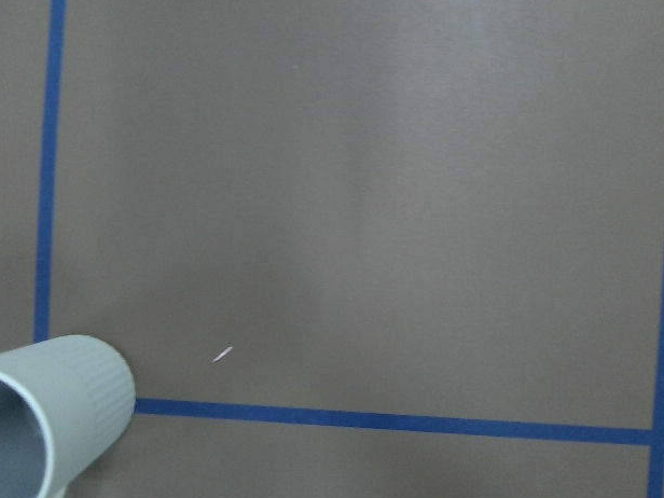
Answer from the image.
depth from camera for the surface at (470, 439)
313mm.
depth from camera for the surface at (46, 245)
323mm.
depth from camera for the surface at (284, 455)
318mm.
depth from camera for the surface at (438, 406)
313mm.
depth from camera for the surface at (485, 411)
312mm.
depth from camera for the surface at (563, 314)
310mm.
